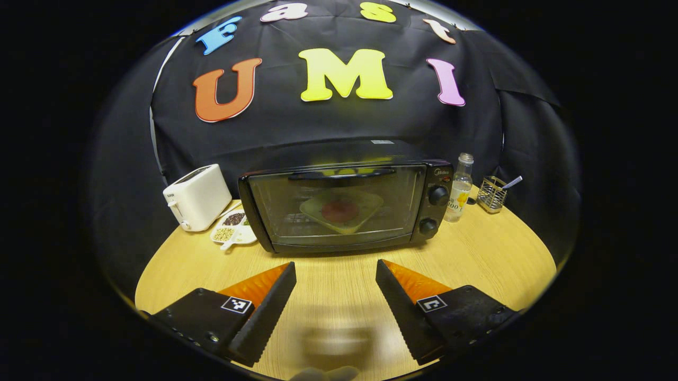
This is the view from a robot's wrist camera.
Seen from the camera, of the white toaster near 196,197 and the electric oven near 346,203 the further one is the white toaster.
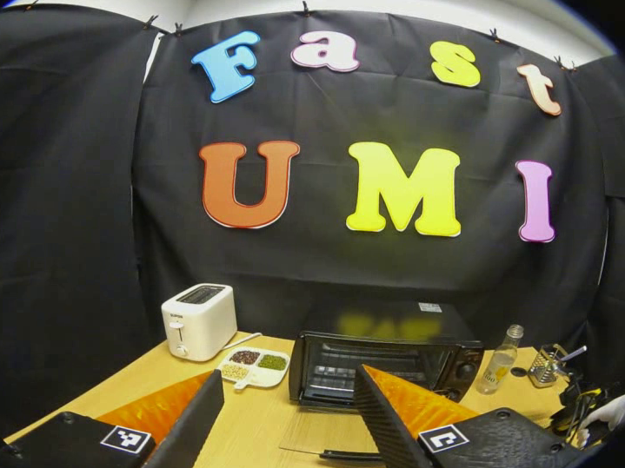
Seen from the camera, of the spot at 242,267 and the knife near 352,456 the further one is the spot at 242,267.
